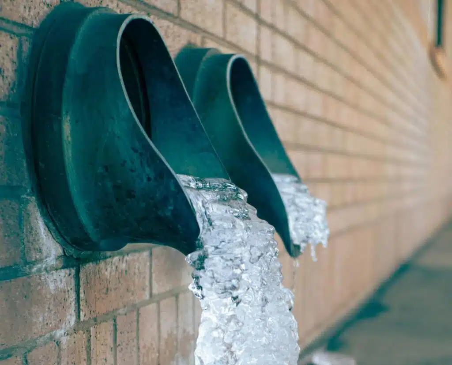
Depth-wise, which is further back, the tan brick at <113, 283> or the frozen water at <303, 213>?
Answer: frozen water
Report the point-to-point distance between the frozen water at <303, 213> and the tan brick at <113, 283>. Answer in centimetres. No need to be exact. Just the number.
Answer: 28
